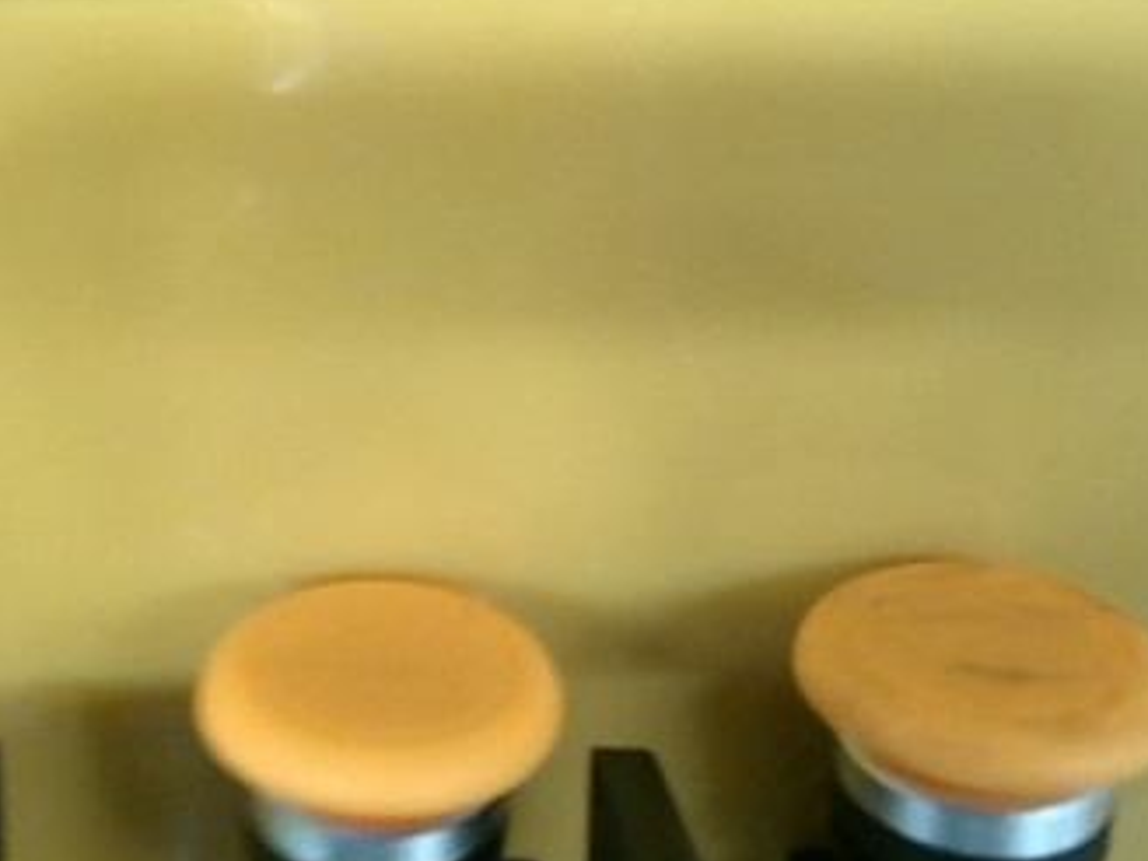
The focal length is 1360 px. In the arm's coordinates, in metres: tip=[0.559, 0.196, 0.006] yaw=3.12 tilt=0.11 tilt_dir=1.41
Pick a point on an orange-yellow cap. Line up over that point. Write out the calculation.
Orange-yellow cap: pixel (379, 705)
Spot straight below the gripper: (304, 809)
Offset right in the picture ≈ 0.010 m
Offset up in the picture ≈ 0.022 m
Picture right, in the arm's axes = (cos(yaw), sin(yaw)) = (cos(3.12), sin(3.12)) = (-1.000, 0.022)
Picture up, in the arm's axes = (-sin(yaw), cos(yaw)) = (-0.022, -1.000)
Move = offset right · picture right + offset up · picture up = 0.010 · (-1.000, 0.022) + 0.022 · (-0.022, -1.000) = (-0.010, -0.022) m
Target = tip + move = (0.559, 0.196) + (-0.010, -0.022) = (0.549, 0.174) m
Length of the move = √((-0.010)² + (-0.022)²) = 0.024 m
Already lined up (within 0.02 m)? 0.024 ≥ 0.02, so no
